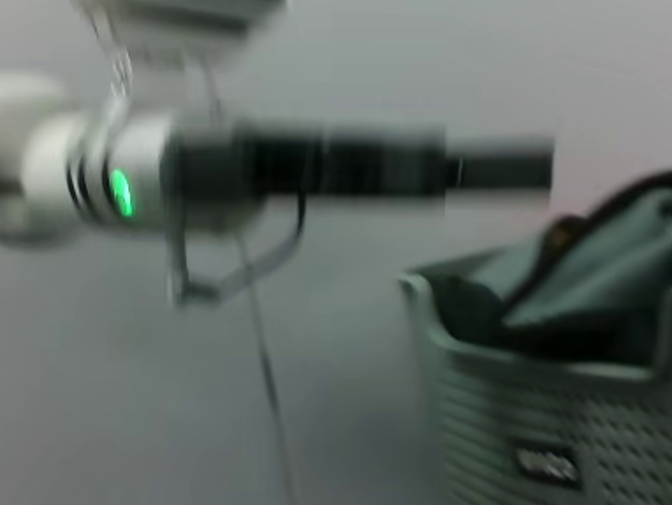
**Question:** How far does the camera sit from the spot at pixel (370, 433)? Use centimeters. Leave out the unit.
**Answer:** 73.5

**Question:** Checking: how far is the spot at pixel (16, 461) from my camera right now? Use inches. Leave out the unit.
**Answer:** 27.3

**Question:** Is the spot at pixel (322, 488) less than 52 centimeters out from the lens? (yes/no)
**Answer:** No.

